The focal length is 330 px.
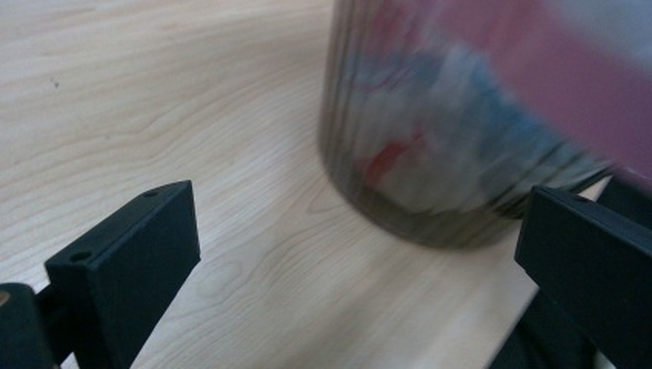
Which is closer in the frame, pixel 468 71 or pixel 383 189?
pixel 468 71

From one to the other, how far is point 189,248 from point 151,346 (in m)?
0.103

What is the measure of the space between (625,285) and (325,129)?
176mm

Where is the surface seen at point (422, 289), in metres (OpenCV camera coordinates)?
(0.056, 0.061, 0.193)

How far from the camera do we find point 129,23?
11.52 inches

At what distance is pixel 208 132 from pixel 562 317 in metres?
0.252

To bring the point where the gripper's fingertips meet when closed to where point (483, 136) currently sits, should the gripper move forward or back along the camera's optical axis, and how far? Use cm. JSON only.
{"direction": "forward", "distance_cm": 2.6}

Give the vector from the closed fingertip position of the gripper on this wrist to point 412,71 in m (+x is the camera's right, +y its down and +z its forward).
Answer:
(0.027, -0.055, 0.026)

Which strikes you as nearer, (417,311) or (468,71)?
(468,71)

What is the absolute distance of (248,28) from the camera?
12.66 inches

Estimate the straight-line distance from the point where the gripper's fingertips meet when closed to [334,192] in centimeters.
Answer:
11.0

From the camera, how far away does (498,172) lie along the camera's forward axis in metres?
0.150

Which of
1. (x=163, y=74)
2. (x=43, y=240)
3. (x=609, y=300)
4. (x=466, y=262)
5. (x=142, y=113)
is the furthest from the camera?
(x=163, y=74)

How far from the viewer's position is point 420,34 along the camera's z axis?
12.9 cm

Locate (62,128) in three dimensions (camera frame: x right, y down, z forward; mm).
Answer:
(-171, -37, 214)

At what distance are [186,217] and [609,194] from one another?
0.325 m

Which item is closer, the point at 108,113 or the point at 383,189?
the point at 383,189

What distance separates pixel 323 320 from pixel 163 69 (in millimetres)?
226

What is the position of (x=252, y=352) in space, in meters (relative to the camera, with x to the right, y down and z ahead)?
(-0.035, 0.080, 0.159)

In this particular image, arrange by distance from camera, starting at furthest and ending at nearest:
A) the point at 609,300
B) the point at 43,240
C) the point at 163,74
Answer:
the point at 163,74, the point at 43,240, the point at 609,300

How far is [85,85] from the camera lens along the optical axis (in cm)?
24.0

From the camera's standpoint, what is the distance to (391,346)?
0.172 metres

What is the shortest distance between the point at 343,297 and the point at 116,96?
0.696 ft

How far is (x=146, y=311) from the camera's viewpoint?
0.066 metres

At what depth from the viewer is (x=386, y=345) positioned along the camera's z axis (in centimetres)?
17.2

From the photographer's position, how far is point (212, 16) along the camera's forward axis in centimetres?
32.4

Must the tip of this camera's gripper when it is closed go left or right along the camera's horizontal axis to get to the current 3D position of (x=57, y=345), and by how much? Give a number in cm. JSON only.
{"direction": "left", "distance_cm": 5.2}
